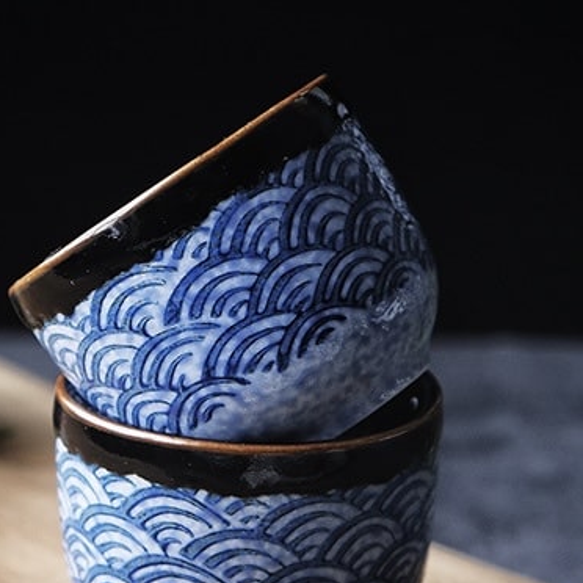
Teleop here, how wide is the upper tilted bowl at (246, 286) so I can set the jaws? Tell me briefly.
I'd put it at 0.079 meters.
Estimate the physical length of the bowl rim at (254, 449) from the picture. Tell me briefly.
0.079 meters.
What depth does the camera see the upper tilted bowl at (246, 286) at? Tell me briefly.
Looks like 0.470 meters.
